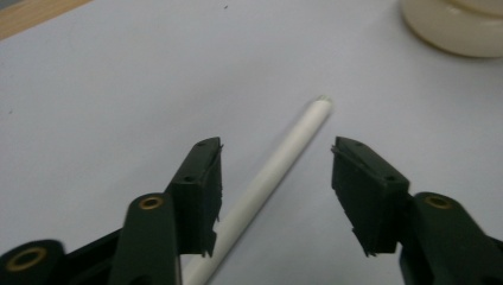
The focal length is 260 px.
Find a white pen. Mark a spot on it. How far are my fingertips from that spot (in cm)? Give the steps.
Where the fingertips would meet: pixel (273, 159), depth ~ 11.4 cm
White pen: pixel (279, 163), depth ~ 14.9 cm
Ahead = object depth - fingertip depth = 14.9 - 11.4 = 3.5 cm
Right of the fingertips ~ 0.6 cm
Down from the fingertips ~ 0.4 cm
Total distance = sqrt(ahead**2 + right**2 + down**2) = sqrt(3.5**2 + 0.6**2 + 0.4**2) = 3.6 cm
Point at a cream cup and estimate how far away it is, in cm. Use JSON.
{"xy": [457, 26], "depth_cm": 16.5}
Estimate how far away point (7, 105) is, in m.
0.20
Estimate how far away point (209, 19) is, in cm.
22.4
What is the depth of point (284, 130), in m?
0.17
